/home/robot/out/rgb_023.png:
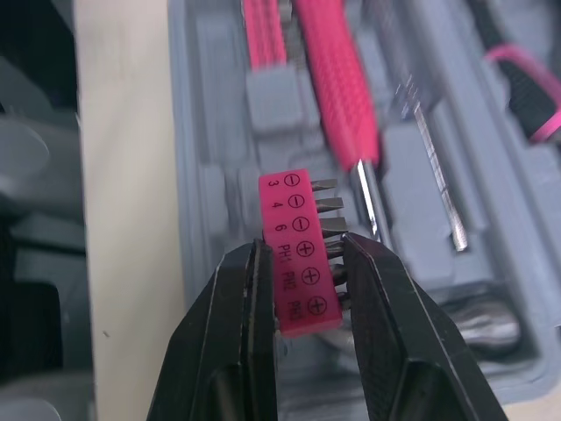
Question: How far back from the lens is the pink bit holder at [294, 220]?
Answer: About 0.098 metres.

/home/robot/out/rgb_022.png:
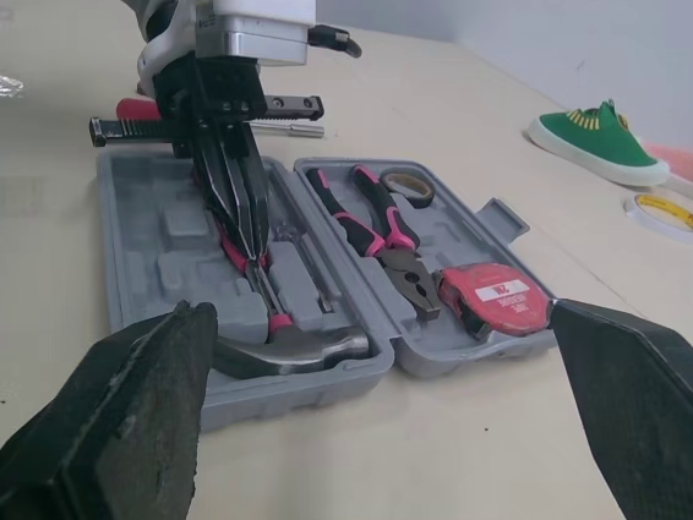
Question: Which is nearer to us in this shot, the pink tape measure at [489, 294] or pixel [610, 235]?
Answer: The pink tape measure at [489, 294].

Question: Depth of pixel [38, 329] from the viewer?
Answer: About 0.211 metres.

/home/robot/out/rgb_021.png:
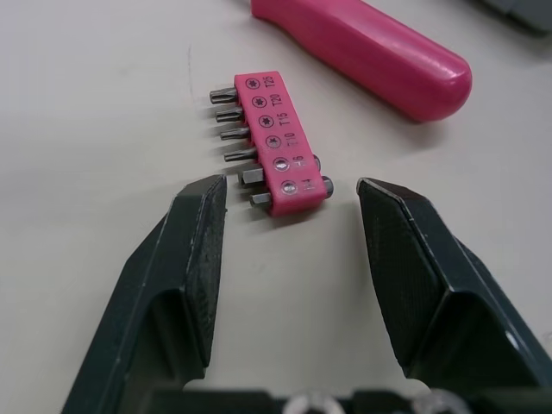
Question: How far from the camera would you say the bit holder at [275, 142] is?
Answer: About 0.103 metres.

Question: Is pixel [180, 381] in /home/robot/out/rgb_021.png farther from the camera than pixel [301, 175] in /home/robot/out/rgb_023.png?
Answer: Nope.

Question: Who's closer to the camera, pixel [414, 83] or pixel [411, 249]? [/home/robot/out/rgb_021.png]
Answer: Pixel [411, 249].

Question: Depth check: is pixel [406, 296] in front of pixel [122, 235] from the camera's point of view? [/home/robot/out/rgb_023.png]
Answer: Yep.

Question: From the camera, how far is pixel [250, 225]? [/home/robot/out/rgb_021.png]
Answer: About 0.101 metres.

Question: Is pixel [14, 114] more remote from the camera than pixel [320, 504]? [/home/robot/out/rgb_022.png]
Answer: Yep.

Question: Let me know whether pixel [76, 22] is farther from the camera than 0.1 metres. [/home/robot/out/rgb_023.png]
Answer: Yep.

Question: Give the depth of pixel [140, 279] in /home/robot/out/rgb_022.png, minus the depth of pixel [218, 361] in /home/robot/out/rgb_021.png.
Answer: 0.153 metres.

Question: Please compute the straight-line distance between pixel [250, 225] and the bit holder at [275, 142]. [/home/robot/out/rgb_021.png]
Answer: About 0.026 metres.

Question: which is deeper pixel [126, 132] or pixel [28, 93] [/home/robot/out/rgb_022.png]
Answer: Pixel [28, 93].

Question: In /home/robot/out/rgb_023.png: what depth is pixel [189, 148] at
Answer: About 0.141 metres.

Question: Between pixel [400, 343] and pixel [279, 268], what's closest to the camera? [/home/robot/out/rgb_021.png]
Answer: Pixel [400, 343].

